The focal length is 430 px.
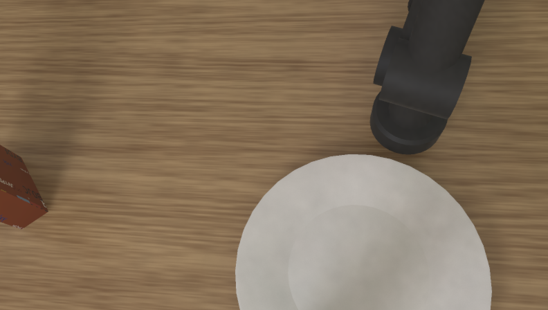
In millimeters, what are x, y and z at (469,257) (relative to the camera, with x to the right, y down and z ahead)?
(200, 105, 441)

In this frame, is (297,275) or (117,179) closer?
(297,275)

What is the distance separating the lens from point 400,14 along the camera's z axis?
588 mm

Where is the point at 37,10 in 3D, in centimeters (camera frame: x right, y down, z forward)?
(-36.3, -22.2, 65.8)

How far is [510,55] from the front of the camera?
1.795ft

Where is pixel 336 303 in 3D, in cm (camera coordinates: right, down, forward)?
(6.5, 15.5, 44.9)

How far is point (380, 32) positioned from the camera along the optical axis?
1.902ft

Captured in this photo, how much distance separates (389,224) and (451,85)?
0.166 meters

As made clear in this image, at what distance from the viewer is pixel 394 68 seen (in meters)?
0.409

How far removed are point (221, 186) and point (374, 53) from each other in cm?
26.6

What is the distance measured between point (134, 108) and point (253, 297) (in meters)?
0.295

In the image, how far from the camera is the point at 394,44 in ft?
1.438

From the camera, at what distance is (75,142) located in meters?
0.560

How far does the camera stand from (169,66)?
0.593m

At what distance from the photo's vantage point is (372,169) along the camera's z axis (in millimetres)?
488

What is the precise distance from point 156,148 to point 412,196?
315mm

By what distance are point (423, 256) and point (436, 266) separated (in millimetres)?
16

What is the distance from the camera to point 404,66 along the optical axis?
40.6 centimetres

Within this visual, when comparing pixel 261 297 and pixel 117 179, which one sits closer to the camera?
pixel 261 297

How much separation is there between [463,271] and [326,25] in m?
0.355
